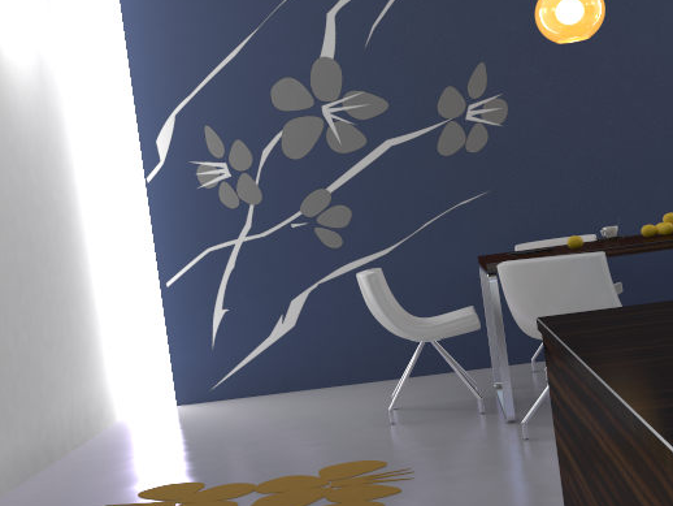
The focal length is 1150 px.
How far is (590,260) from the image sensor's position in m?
4.82

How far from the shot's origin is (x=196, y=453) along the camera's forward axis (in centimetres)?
592

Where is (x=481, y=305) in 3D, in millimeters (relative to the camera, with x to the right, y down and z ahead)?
(960, 346, 7659)

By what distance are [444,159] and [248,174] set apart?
1.32 metres

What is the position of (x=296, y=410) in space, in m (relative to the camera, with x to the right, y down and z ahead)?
(-0.24, 0.95, 6.93)

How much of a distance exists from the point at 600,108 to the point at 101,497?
4.21 meters

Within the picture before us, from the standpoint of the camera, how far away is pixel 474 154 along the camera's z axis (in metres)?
7.63

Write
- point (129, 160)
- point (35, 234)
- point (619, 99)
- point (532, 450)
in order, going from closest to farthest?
point (532, 450) → point (35, 234) → point (619, 99) → point (129, 160)

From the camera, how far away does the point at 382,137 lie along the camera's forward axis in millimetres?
7679

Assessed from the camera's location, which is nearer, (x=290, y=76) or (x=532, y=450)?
(x=532, y=450)

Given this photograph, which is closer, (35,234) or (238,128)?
(35,234)

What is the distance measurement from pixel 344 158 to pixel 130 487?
3142mm

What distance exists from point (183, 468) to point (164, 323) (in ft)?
8.88

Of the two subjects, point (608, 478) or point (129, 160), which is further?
point (129, 160)

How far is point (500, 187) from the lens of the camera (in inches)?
300

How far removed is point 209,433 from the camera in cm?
649

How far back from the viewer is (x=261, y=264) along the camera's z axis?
7772mm

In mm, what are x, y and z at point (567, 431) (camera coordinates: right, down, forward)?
(328, 254, 1644)

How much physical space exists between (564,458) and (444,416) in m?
4.32

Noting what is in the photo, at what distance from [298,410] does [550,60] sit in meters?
2.81

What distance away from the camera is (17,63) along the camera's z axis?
6497 millimetres

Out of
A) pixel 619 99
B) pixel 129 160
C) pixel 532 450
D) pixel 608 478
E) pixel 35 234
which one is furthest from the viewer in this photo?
pixel 129 160

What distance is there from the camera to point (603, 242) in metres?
6.20
